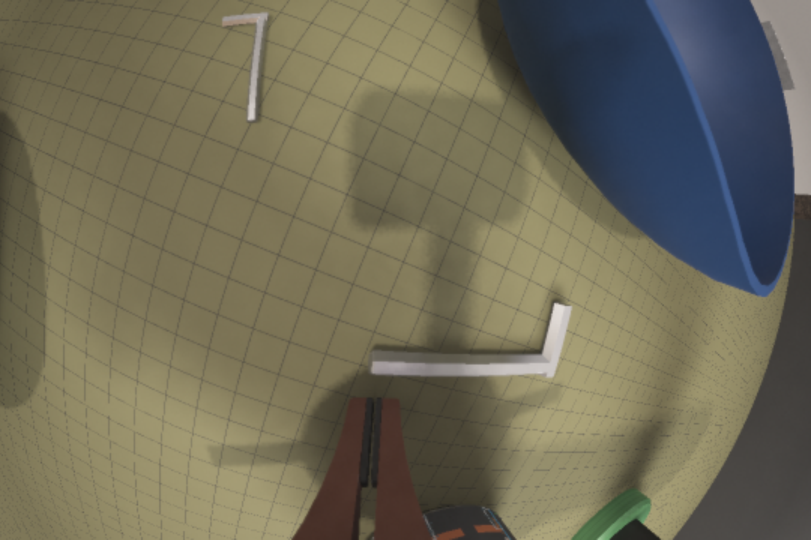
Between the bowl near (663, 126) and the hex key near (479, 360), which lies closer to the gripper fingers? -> Closer one's the hex key.
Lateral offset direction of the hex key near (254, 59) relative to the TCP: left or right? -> Left.
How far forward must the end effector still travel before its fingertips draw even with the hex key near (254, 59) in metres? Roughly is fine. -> 0.03 m forward.
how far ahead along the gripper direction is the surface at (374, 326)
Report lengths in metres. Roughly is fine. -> Around 0.01 m forward.
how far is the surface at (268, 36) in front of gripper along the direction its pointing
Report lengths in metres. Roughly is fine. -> Something like 0.03 m.
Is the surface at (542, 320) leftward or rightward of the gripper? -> Right, no doubt.
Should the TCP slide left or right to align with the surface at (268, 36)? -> It's left for the surface at (268, 36).
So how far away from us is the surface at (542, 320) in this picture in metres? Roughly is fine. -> Roughly 0.11 m.
